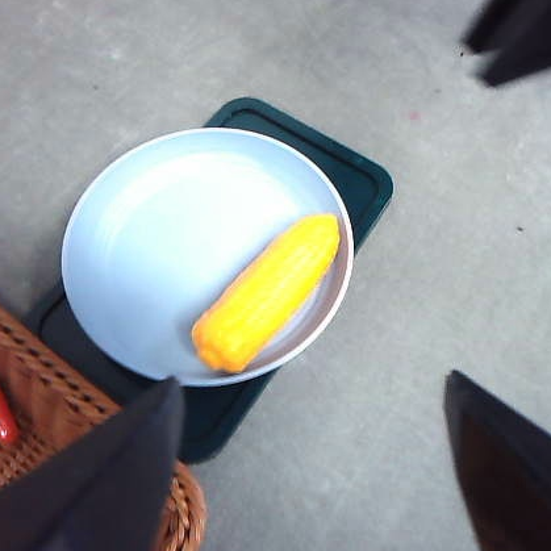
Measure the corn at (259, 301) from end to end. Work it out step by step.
True size: about 14.0 cm
Endpoints: (204, 362), (336, 218)
Apparent size = sqrt((336 - 204)^2 + (362 - 218)^2) = 195 px
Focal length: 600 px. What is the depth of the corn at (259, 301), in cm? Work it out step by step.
Distance = focal length * true size / apparent size = 600 * 14.0 / 195 = 43.1 cm
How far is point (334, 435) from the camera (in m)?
0.394
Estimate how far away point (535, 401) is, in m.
0.415
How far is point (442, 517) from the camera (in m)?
0.376
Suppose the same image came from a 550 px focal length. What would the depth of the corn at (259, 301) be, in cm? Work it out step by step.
Distance = focal length * true size / apparent size = 550 * 14.0 / 195 = 39.5 cm
